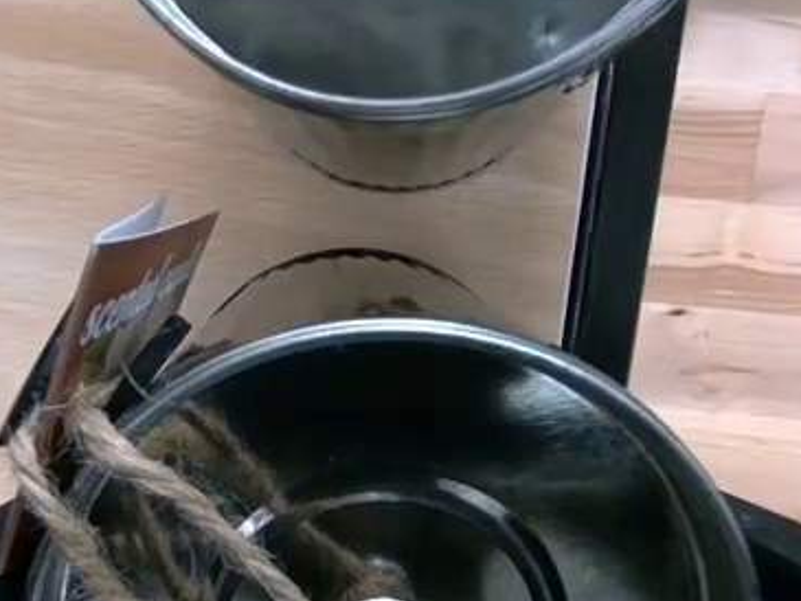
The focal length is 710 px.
[request] Is the separation between the silver cup-like holder at (x=472, y=516) and the tool tip below 7 cm?
a: No
b: Yes
[reply] b
